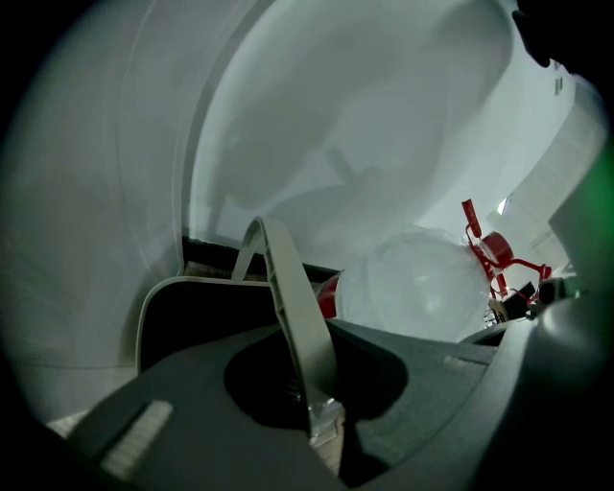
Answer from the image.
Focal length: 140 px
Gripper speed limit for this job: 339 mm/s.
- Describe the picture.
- A fisheye view shows a translucent whitish rounded object with red parts, next to gray and beige curved pieces, in front of a pale shadowed surface.
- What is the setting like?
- It is a dim spot beside a smooth, pale, curved surface that has shadows on it.
- In this picture, how far from the camera is the spot at pixel (210, 151) (millimeters)? Roughly is fine. Format: JSON
- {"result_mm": 167}
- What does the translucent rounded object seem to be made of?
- Clear or frosted plastic
- What's the distance to the spot at pixel (419, 133) from the camera position (millimeters)? Roughly is fine. Format: JSON
- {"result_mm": 177}
- At what distance from the camera does the point near (293, 307) appear (millimeters)? Roughly is fine. Format: JSON
- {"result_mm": 82}
- Looking at this photo, is the spot at pixel (436, 219) farther from the camera than the spot at pixel (308, 168)? Format: JSON
- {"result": true}
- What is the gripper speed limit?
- The gripper speed limit is 339 mm/s.
